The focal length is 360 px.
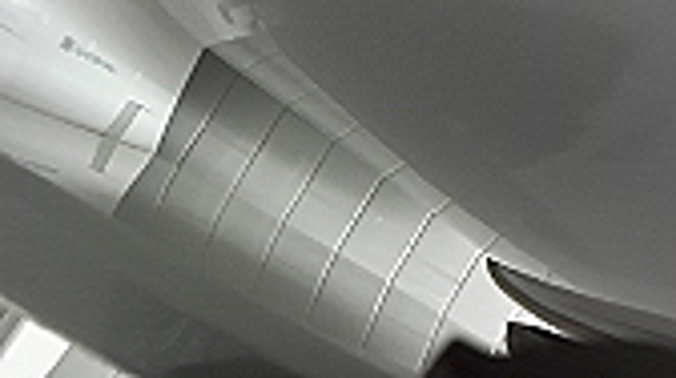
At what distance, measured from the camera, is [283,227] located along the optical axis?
0.578 meters

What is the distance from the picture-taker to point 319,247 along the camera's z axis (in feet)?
1.829
